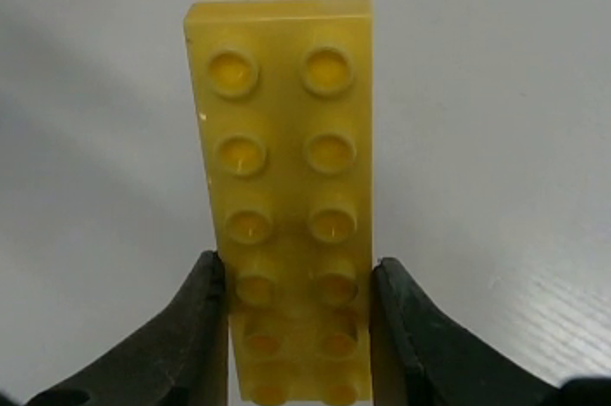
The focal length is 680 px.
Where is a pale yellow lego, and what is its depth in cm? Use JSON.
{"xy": [282, 80], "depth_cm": 11.3}
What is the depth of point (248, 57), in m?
0.110
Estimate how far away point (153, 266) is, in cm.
33.8
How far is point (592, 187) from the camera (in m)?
0.299
